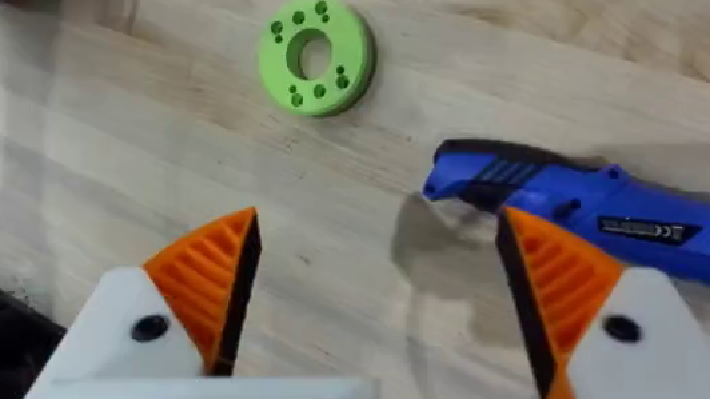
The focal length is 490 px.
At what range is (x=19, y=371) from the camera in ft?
1.566

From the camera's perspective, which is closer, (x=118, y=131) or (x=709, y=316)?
(x=709, y=316)

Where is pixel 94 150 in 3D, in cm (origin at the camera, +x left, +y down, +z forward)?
(24.3, -4.6, 46.5)

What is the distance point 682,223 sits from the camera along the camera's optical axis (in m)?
0.262

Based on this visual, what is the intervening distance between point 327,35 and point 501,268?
0.209m

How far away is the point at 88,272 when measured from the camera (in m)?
0.474

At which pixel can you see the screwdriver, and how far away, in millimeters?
[607, 212], 280 millimeters

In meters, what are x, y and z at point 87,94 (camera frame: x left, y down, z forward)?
(0.250, -0.099, 0.465)

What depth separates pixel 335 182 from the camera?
38.0cm

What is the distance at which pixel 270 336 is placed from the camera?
1.334 feet

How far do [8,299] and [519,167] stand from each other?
509mm

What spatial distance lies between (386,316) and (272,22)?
0.239 metres

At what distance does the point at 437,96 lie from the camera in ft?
1.146

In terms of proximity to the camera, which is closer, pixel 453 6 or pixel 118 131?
pixel 453 6

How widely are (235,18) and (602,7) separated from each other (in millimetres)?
277

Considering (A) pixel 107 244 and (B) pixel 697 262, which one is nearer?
(B) pixel 697 262

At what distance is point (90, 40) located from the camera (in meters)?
0.461

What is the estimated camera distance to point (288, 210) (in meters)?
0.395
